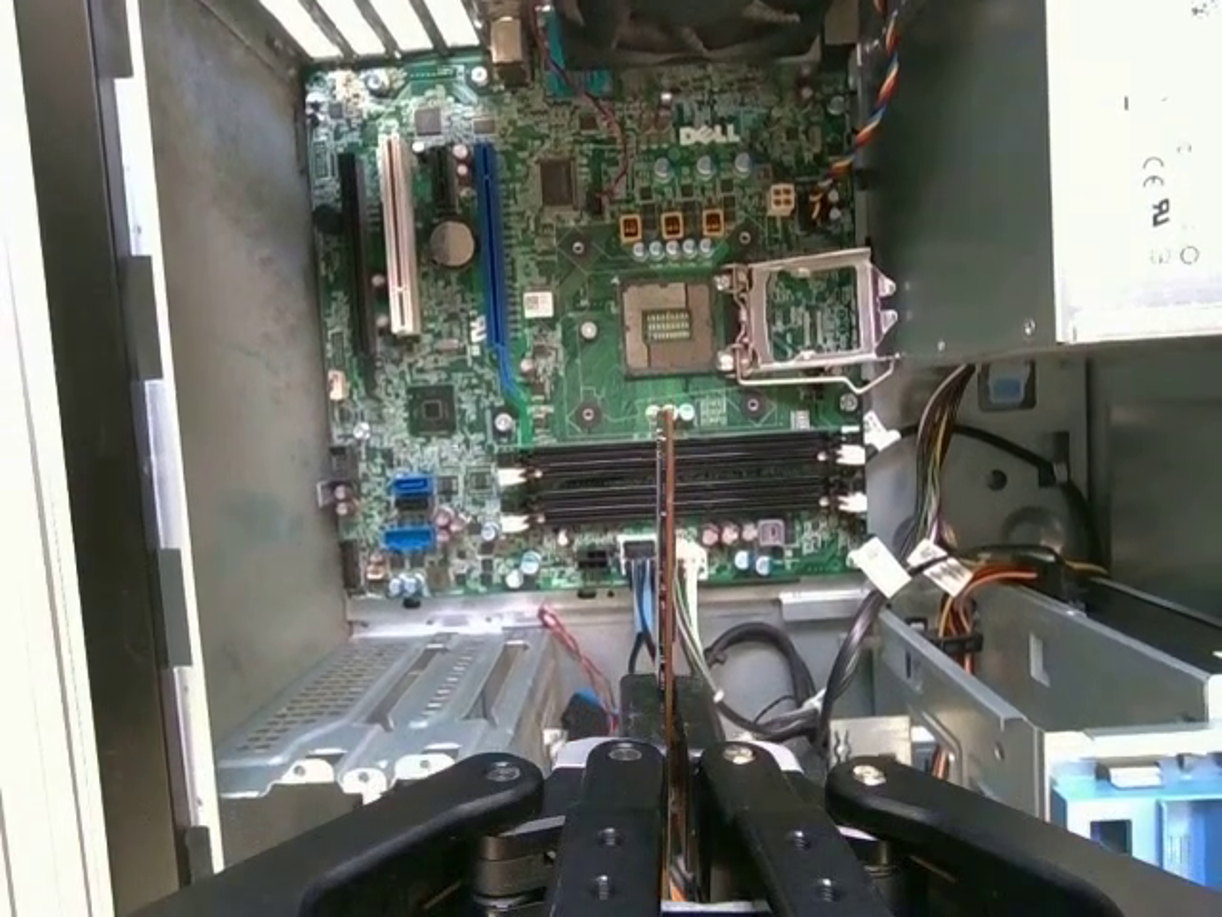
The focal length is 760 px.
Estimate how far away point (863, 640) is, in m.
0.346
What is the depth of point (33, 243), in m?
0.189
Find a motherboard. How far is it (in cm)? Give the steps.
Pixel: (531, 234)
Opposite edges: (578, 85), (595, 587)
Span in the image = √((595 - 578)² + (587 - 85)²) = 502 px
Physical span ≈ 22.6 cm
Depth = focal length · physical span / span in the image = 760 · 22.6 / 502 = 34.2 cm
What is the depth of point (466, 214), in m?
0.340
